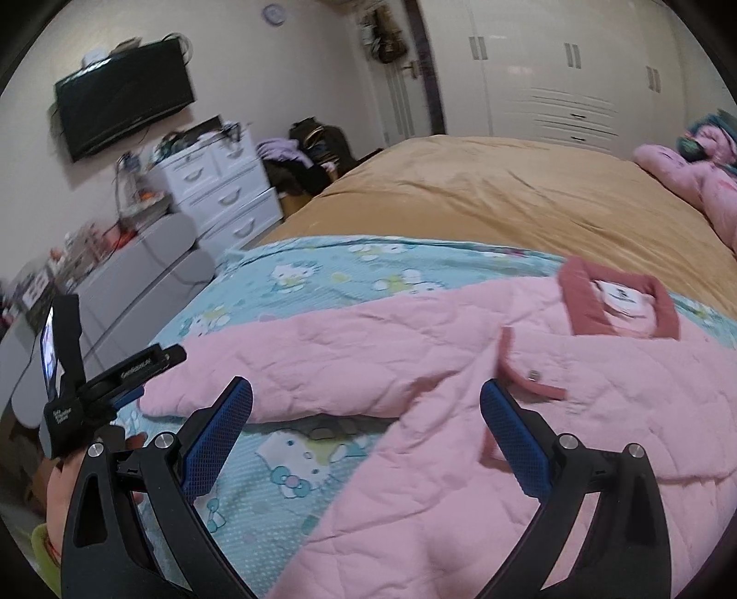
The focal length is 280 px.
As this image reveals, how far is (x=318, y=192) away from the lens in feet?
5.174

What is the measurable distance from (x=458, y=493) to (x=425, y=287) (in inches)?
12.26

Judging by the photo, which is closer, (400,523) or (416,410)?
(400,523)

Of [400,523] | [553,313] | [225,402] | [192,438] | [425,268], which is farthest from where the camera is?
[425,268]

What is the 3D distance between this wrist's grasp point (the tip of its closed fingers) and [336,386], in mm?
156

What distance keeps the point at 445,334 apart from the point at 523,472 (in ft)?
0.863

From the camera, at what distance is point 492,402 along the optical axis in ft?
0.316

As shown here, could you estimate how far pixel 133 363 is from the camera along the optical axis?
156 mm

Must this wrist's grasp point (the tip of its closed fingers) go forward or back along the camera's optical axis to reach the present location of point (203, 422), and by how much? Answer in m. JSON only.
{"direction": "back", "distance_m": 0.053}

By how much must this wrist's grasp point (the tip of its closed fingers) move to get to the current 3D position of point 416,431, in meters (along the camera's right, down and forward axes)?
(0.045, 0.085, 0.114)

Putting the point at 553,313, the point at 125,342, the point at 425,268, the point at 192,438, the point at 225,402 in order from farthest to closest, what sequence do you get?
the point at 125,342
the point at 425,268
the point at 553,313
the point at 225,402
the point at 192,438

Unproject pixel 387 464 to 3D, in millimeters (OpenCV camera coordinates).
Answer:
(19, 147, 226)

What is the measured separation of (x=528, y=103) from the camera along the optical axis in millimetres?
1561

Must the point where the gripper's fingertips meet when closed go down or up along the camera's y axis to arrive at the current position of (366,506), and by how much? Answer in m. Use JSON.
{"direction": "down", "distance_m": 0.139}

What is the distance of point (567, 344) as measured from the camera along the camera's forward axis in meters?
0.253

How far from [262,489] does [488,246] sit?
50.9 centimetres

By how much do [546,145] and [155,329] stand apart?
201.5 centimetres

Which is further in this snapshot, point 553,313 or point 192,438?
point 553,313

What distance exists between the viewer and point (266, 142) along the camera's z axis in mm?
1446

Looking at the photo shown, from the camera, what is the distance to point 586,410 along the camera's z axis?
0.627 feet

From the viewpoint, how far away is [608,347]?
0.226m

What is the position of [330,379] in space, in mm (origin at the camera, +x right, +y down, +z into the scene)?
(-37, 79, 282)

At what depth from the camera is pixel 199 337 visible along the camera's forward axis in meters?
0.404

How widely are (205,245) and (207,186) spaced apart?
0.947 feet

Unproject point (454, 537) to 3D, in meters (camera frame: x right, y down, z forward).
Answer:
(0.071, 0.191, 0.162)

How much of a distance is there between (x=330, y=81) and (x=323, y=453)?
9.548ft

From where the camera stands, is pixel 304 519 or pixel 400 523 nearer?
pixel 400 523
